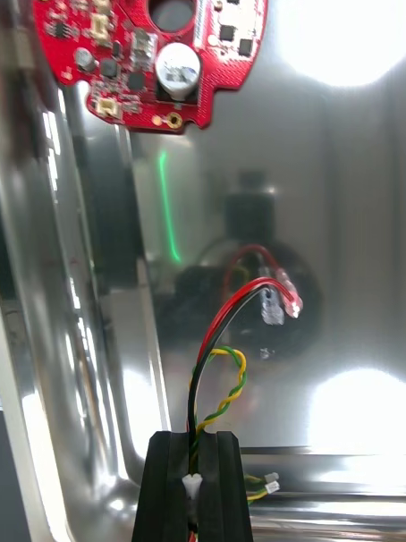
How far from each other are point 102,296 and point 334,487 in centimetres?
14.8

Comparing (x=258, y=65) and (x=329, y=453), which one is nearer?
(x=258, y=65)

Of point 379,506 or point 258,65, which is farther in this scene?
point 379,506

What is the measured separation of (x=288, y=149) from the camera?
14.7 cm

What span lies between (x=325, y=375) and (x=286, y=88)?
126 millimetres

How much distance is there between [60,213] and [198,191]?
0.212 ft

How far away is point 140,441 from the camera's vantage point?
0.599 feet

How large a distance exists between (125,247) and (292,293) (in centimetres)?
7.9

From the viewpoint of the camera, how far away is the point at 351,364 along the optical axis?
161mm

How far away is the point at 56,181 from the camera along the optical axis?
15.8 cm

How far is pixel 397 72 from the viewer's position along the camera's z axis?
0.448 ft

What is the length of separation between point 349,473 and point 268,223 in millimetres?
128

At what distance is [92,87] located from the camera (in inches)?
5.51

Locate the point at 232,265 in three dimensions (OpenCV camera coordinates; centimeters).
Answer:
(1.3, -0.3, 15.9)

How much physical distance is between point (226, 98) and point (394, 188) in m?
0.078

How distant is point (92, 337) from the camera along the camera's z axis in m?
0.173

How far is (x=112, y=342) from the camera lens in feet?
0.570

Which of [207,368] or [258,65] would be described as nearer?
[258,65]

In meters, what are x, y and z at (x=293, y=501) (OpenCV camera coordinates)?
(0.045, 0.115, 0.175)

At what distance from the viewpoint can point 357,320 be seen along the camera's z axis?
0.514ft

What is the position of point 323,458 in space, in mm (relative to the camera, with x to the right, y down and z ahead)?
(58, 91, 171)
